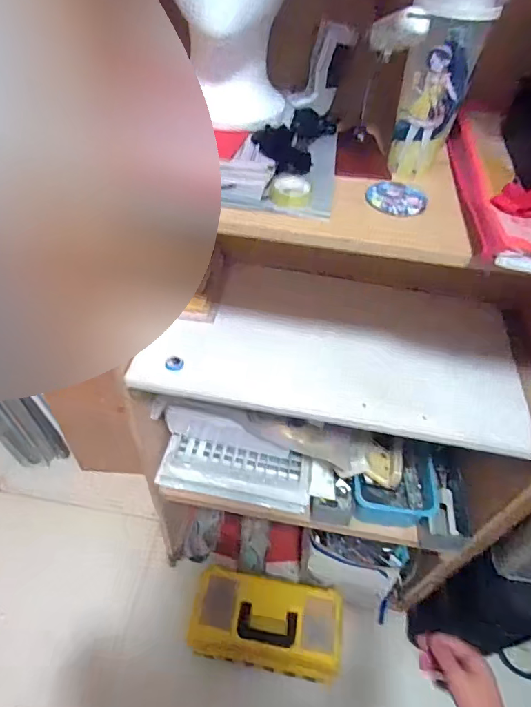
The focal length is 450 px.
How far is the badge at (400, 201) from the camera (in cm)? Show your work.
Endpoints: (365, 192), (426, 207)
Actual size ~ 7.4 cm
Size in the image = sqrt((426 - 365)**2 + (207 - 192)**2) = 63 px
Distance from the camera = focal length * actual size / size in the image = 450 * 7.4 / 63 = 52.9 cm
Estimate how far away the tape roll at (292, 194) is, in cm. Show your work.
Endpoints: (269, 191), (311, 191)
Actual size ~ 4.8 cm
Size in the image = 311 - 269 = 42 px
Distance from the camera = focal length * actual size / size in the image = 450 * 4.8 / 42 = 51.4 cm
